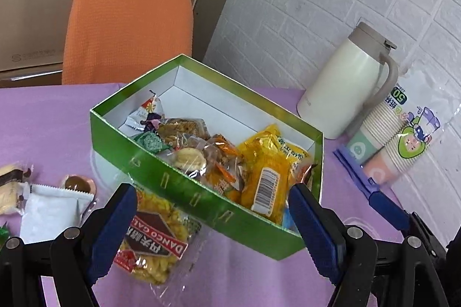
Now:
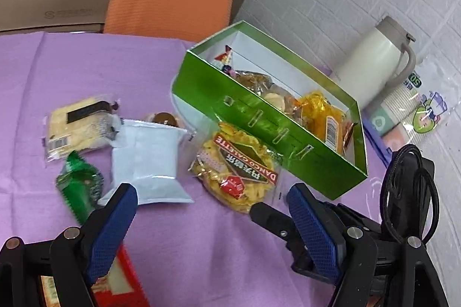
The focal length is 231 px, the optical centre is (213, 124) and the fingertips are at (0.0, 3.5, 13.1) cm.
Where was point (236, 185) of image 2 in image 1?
[127, 259]
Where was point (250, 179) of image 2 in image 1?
[146, 253]
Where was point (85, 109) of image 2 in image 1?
[3, 177]
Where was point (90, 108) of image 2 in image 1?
[6, 176]
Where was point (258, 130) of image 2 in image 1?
[172, 192]
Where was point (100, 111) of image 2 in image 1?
[12, 180]
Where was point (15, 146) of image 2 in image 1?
out of view
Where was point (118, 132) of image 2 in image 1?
[26, 200]
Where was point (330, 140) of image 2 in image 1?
[261, 201]
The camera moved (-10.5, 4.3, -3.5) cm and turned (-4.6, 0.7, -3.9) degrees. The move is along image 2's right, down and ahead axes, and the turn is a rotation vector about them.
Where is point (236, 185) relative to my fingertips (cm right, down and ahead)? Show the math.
Same point in image 1: (127, 259)
Lens distortion: too large to triangulate
Depth ≈ 20.8 cm
Right of the camera = (x − centre x) × depth ÷ focal length = (236 − 213) × 20.8 ÷ 231 = 2.1 cm
Down from the camera = (y − centre y) × depth ÷ focal length = (185 − 124) × 20.8 ÷ 231 = 5.5 cm
From the fingertips = (right, down, depth) − fingertips = (2.1, 5.5, 20.8) − (0.0, 3.5, 13.1) = (2.1, 2.0, 7.7) cm
Between the fingers? no
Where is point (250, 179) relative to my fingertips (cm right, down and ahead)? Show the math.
Same point in image 1: (146, 253)
Lens distortion: too large to triangulate
Depth ≈ 21.8 cm
Right of the camera ≈ 3.6 cm
Down from the camera ≈ 5.3 cm
From the fingertips = (right, down, depth) − fingertips = (3.6, 5.3, 21.8) − (0.0, 3.5, 13.1) = (3.6, 1.8, 8.7) cm
Between the fingers? no
